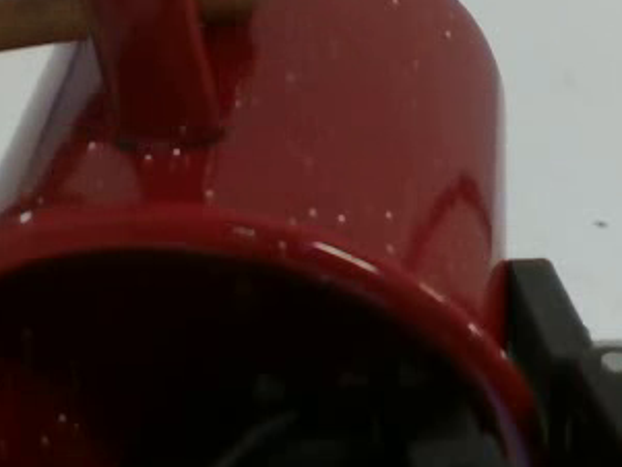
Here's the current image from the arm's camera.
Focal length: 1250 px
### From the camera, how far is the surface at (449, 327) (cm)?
Its depth is about 14.6 cm.

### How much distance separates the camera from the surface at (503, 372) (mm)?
151 mm.

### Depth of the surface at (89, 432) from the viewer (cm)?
The camera is 20.6 cm from the surface at (89, 432).

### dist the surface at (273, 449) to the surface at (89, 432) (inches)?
Estimated: 2.8 in.

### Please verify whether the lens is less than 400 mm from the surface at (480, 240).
Yes.

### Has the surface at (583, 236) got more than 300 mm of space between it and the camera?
Yes.

